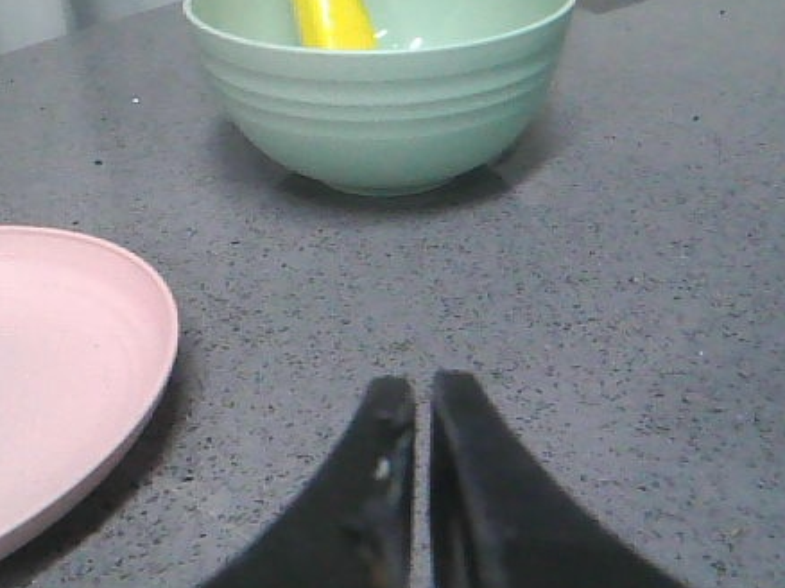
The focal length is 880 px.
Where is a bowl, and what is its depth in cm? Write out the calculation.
Location: (389, 121)
Opposite edges: (207, 70), (552, 70)
Size in pixels = 552 - 207 = 345 px
Physical size: about 15.9 cm
Depth = focal length * physical size / size in pixels = 880 * 15.9 / 345 = 40.6 cm
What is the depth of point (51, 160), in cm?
51.6
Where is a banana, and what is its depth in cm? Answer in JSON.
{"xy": [334, 22], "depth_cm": 48.5}
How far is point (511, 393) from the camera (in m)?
0.329
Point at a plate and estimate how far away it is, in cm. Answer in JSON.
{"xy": [11, 350], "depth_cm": 35.0}
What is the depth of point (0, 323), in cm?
36.4
